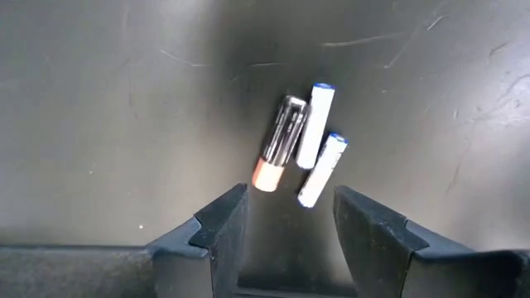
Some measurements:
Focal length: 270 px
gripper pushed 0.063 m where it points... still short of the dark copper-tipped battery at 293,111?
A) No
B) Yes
A) No
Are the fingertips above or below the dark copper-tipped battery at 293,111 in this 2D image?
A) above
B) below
B) below
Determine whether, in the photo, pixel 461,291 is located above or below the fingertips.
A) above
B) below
B) below
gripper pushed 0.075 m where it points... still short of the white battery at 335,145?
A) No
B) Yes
A) No
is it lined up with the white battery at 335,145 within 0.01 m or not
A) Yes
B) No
B) No
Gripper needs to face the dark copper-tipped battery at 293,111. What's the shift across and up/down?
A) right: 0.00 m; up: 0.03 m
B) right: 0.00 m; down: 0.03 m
A) right: 0.00 m; up: 0.03 m
